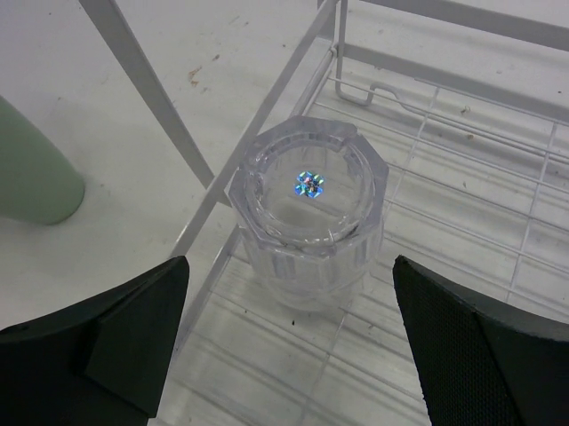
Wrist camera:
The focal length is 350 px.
- viewer distance to the pale green cup at (31, 169) (metres): 0.243
- camera range to the spot at pixel (229, 111) (metres): 0.330
- the spot at pixel (387, 382) range from camera (metres): 0.233
- camera range gap the spot at pixel (451, 82) over the spot at pixel (196, 156) (metres): 0.100
- depth offset the spot at pixel (239, 133) relative to the spot at pixel (383, 177) (metres): 0.178
- the spot at pixel (232, 118) distance from lens (metres): 0.327
- range the spot at pixel (232, 118) to the pale green cup at (31, 169) (metres): 0.164
